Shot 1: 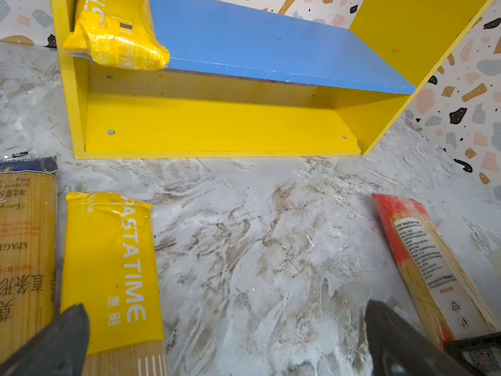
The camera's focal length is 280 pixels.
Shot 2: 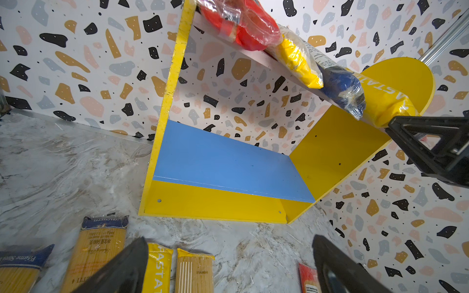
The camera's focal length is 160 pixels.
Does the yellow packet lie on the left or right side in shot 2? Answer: Right.
